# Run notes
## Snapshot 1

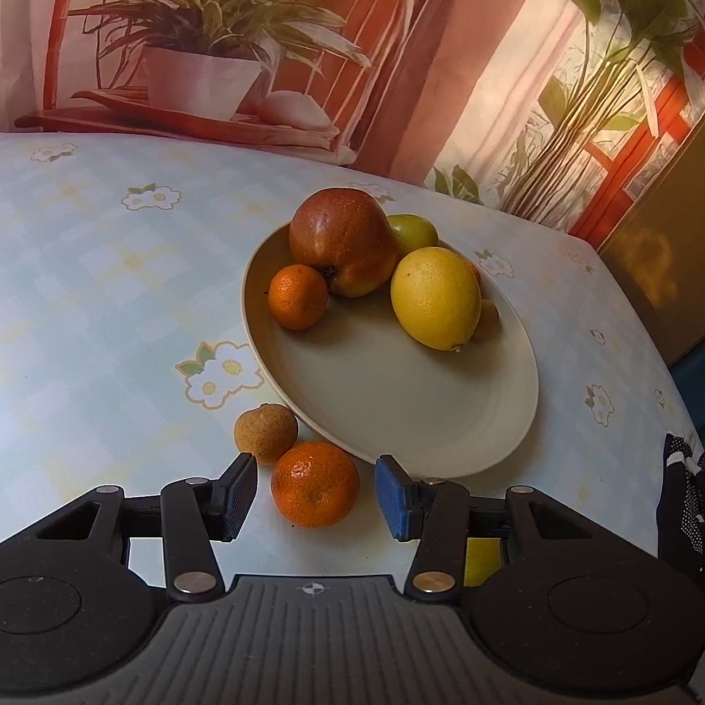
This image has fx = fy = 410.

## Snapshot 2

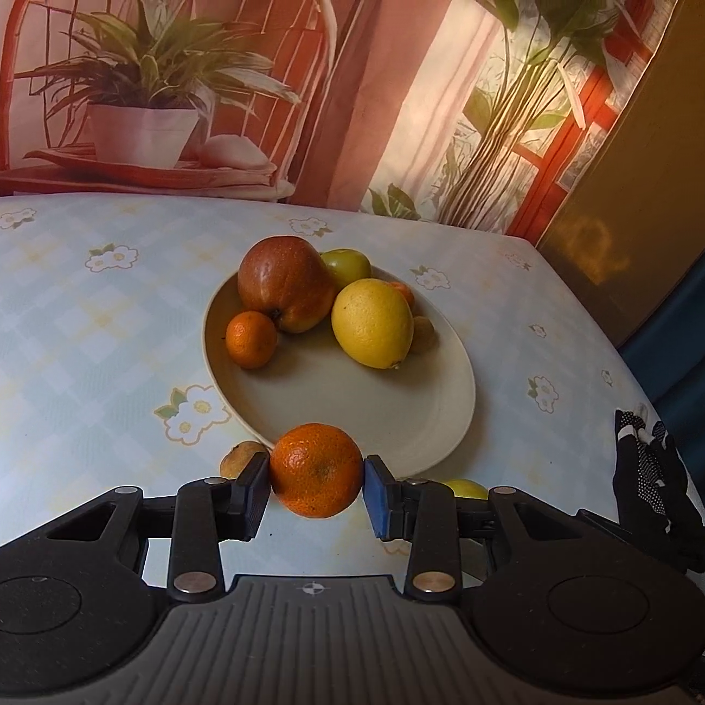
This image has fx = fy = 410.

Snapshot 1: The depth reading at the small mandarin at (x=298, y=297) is 21.0 centimeters.
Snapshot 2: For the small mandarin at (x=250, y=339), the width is 3.4 centimeters.
